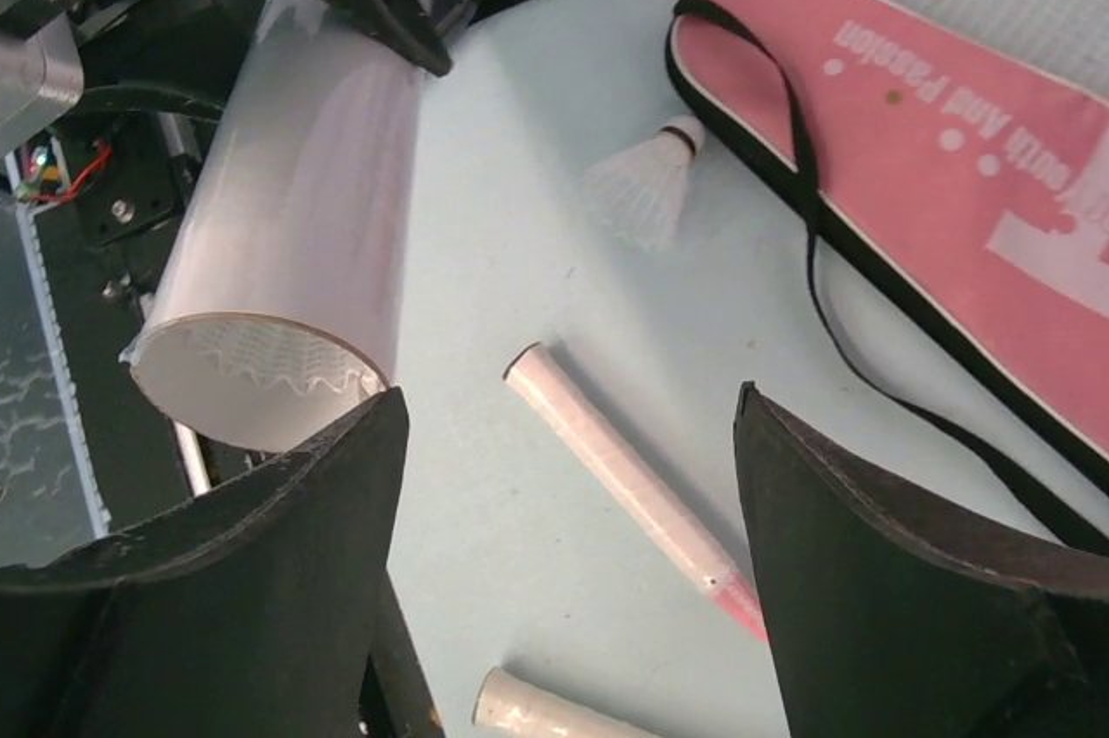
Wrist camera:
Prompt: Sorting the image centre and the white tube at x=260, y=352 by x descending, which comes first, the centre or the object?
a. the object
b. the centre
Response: b. the centre

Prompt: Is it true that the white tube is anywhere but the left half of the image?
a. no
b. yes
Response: a. no

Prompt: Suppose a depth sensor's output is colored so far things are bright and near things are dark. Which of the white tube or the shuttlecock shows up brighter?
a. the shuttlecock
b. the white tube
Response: a. the shuttlecock

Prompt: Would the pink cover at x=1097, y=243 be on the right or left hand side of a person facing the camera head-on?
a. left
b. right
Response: a. left

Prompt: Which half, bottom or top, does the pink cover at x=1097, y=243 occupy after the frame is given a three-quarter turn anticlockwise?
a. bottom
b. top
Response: a. bottom

